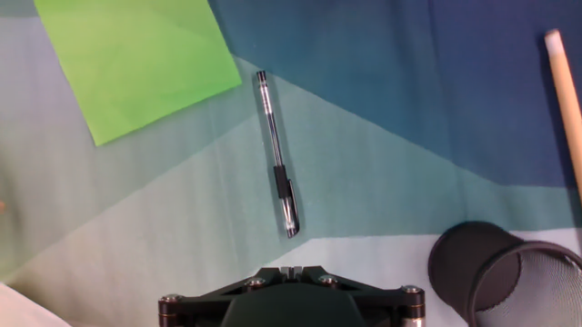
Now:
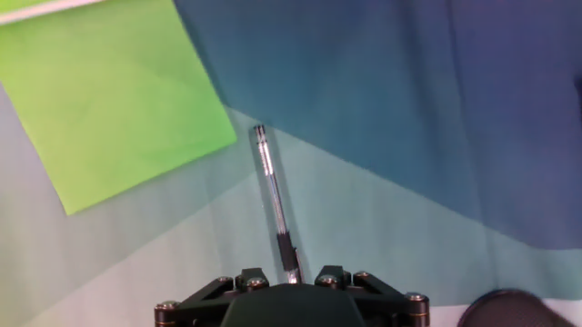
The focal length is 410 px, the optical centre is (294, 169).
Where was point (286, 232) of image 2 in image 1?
[282, 165]
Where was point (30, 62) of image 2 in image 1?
[70, 14]
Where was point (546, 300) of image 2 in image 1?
[510, 231]
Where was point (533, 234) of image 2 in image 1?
[498, 173]
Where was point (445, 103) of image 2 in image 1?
[421, 56]
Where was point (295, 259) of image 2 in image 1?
[289, 189]
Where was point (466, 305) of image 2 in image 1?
[437, 235]
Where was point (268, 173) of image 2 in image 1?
[268, 112]
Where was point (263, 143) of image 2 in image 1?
[263, 86]
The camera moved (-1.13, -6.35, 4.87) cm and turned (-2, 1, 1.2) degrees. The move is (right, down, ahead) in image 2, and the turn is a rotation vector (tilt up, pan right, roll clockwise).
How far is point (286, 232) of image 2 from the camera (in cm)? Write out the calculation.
Match in image 1: (282, 165)
Lens distortion: small
With the camera's turn undone = (282, 165) rotated by (2, -1, -1.2) degrees = (275, 151)
Disparity in y = 151 - 232 = -81 px
Pixels from centre = 151 - 169 = -18 px
Depth = (focal length * move down - pixels from centre * move ahead) / disparity = (410 * (-6.35) - (-18) * 4.87) / (-81) = (-2603.5 - (-87.66)) / (-81) = -2515.84 / (-81) = 31.1 cm
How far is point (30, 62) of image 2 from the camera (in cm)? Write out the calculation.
Match in image 1: (70, 14)
Lens distortion: small
With the camera's turn undone = (70, 14) rotated by (2, -1, -1.2) degrees = (54, 1)
Disparity in y = 1 - 62 = -61 px
Pixels from centre = 1 - 169 = -168 px
Depth = (focal length * move down - pixels from centre * move ahead) / disparity = (410 * (-6.35) - (-168) * 4.87) / (-61) = (-2603.5 - (-818.16)) / (-61) = -1785.34 / (-61) = 29.3 cm
